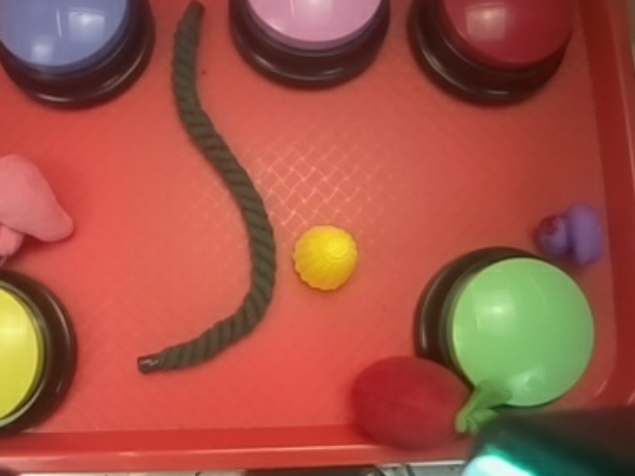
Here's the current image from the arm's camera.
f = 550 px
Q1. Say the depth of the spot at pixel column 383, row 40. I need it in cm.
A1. Around 32.0 centimeters

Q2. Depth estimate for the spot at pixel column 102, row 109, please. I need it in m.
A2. Around 0.298 meters

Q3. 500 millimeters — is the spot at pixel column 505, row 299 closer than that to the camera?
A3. Yes

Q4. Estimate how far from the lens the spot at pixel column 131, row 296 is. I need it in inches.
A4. Around 11.0 inches

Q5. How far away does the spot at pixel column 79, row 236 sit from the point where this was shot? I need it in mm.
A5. Around 283 millimeters

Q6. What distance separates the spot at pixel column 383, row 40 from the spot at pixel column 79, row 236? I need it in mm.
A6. Around 197 millimeters

